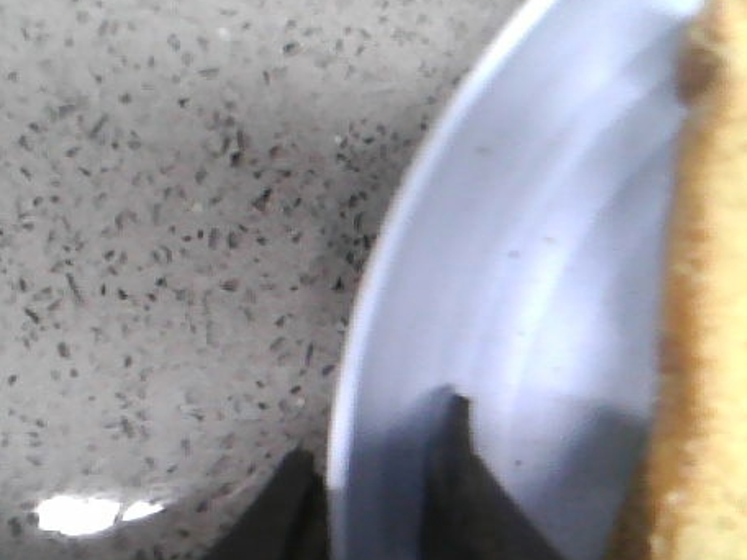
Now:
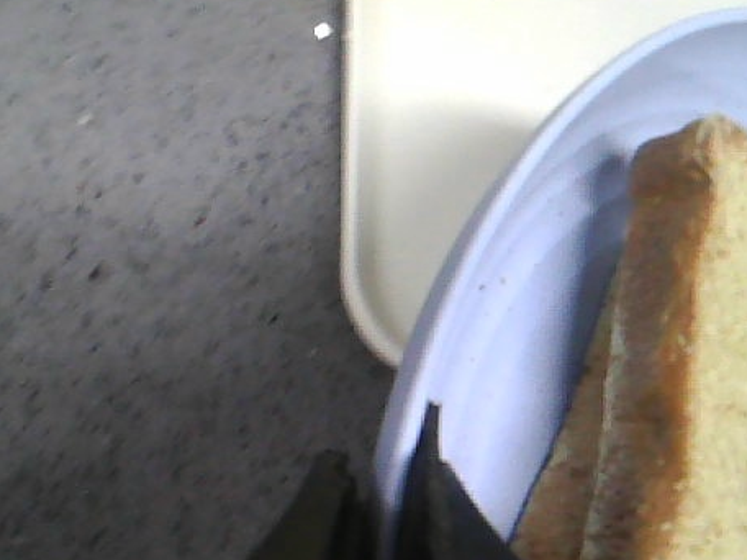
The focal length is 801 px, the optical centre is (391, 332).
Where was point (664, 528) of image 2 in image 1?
moved
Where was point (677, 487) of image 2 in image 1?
moved
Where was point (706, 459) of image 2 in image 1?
moved
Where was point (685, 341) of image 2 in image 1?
moved
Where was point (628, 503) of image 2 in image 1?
moved
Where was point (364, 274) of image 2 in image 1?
out of view
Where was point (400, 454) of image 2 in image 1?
moved
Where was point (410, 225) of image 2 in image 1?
out of view
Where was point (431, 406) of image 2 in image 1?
moved
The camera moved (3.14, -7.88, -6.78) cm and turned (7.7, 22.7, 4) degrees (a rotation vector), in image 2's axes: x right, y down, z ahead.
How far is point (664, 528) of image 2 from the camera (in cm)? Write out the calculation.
Match in image 1: it moved, so can't triangulate
Depth ≈ 14.1 cm
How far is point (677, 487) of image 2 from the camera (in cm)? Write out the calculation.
Match in image 1: it moved, so can't triangulate
Depth ≈ 14.3 cm
